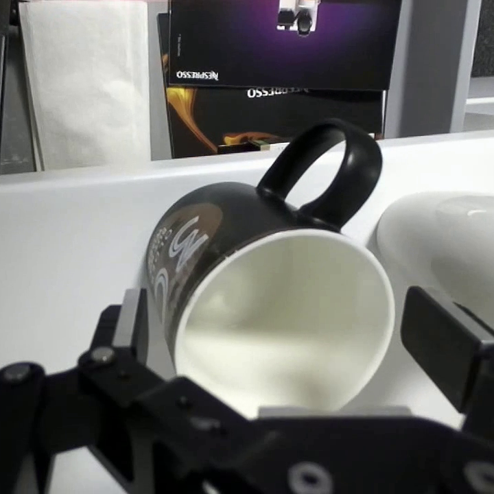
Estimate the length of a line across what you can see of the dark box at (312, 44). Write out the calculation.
Physical size ~ 20.9 cm
Edges: (170, 43), (394, 45)
Size in pixels = sqrt((394 - 170)**2 + (45 - 43)**2) = 224 px
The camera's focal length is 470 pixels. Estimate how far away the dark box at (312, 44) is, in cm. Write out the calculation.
Distance = focal length * physical size / size in pixels = 470 * 20.9 / 224 = 43.9 cm
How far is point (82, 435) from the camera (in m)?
0.114
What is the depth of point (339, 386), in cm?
20.7
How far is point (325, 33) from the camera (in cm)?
42.2
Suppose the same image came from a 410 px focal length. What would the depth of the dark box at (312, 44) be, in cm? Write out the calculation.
Distance = focal length * physical size / size in pixels = 410 * 20.9 / 224 = 38.3 cm
